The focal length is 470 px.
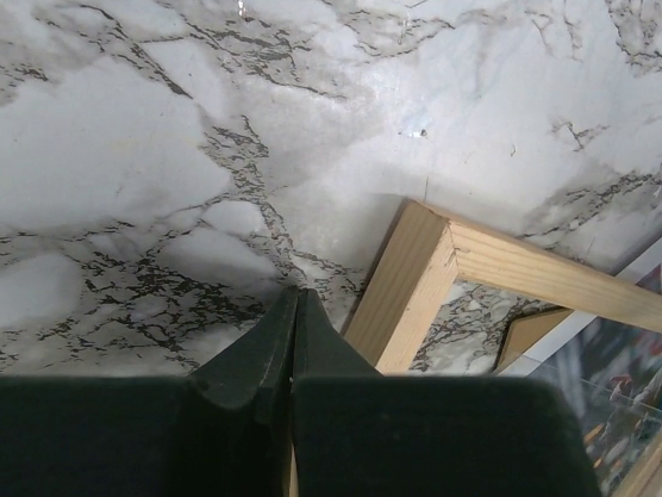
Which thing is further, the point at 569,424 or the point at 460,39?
the point at 460,39

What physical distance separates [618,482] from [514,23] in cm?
37.2

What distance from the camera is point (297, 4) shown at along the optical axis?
0.116 metres

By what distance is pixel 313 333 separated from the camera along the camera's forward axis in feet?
0.341

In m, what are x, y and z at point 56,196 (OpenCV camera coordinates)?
(-0.065, -0.012, 0.108)

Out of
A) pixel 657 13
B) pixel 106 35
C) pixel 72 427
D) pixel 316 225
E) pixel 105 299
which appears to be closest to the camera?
pixel 72 427

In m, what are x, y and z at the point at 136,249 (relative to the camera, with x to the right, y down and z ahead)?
(-0.052, 0.000, 0.123)

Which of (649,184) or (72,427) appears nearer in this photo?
(72,427)

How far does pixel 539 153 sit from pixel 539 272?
1.81 inches

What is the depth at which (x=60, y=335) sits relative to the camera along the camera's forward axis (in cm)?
12.2

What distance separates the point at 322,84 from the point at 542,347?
0.570 feet

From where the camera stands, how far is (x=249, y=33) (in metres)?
0.114

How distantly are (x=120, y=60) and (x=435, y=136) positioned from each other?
0.097 meters

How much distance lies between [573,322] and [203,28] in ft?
0.707

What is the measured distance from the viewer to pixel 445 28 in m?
0.139

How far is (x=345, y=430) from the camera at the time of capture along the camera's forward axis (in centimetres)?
3.2

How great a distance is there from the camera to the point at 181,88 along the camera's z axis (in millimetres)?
112

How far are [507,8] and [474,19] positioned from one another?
0.045 ft

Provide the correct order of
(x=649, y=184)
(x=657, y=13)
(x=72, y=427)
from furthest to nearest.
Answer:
1. (x=649, y=184)
2. (x=657, y=13)
3. (x=72, y=427)

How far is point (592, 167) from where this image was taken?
0.656 feet

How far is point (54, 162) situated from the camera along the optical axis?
0.105m

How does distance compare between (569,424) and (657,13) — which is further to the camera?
(657,13)

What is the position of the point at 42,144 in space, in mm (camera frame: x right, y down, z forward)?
(-65, -23, 103)
